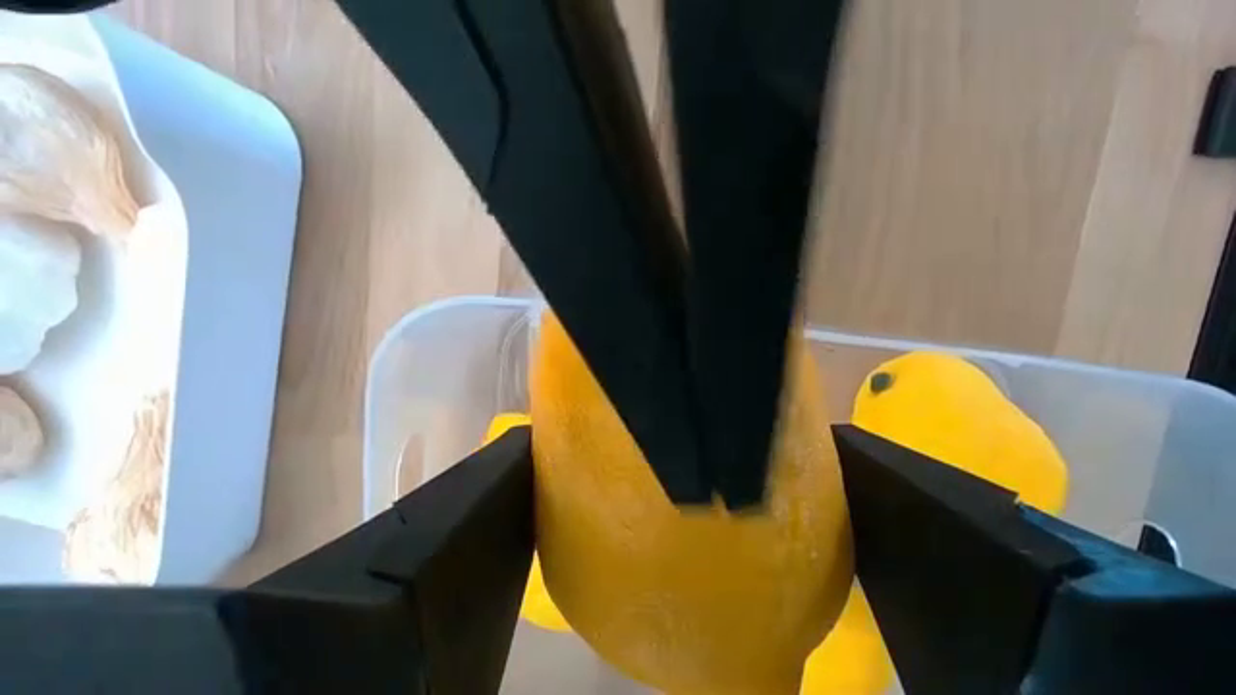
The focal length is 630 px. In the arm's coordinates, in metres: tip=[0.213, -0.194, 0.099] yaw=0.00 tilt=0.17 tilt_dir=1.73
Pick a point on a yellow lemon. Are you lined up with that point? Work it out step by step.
Yellow lemon: at (674, 578)
Going straight down, the gripper lands at: (680, 462)
Gap right in the image: about -0.003 m
Gap up in the image: about -0.005 m
Image right, in the arm's axes = (cos(yaw), sin(yaw)) = (cos(0.00), sin(0.00)) = (1.000, 0.000)
Image up, in the arm's axes = (-sin(yaw), cos(yaw)) = (0.000, 1.000)
Move = gap right * image right + gap up * image up = -0.003 * (1.000, 0.000) + (-0.005) * (0.000, 1.000) = (-0.003, -0.005) m
New position = tip + move = (0.213, -0.194) + (-0.003, -0.005) = (0.210, -0.199) m
Distance to move = sqrt((-0.003)^2 + (-0.005)^2) = 0.006 m
Lined up (within 0.02 m)? 0.006 < 0.02, so yes
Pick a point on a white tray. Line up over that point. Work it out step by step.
White tray: at (213, 251)
Going straight down, the gripper lands at: (680, 462)
Gap right in the image: about -0.127 m
Gap up in the image: about 0.036 m
Image right, in the arm's axes = (cos(yaw), sin(yaw)) = (cos(0.00), sin(0.00)) = (1.000, 0.000)
Image up, in the arm's axes = (-sin(yaw), cos(yaw)) = (0.000, 1.000)
Move = gap right * image right + gap up * image up = -0.127 * (1.000, 0.000) + 0.036 * (0.000, 1.000) = (-0.127, 0.036) m
New position = tip + move = (0.213, -0.194) + (-0.127, 0.036) = (0.086, -0.158) m
Distance to move = sqrt((-0.127)^2 + 0.036^2) = 0.132 m
Lined up before moving (within 0.02 m)? 0.132 >= 0.02, so no
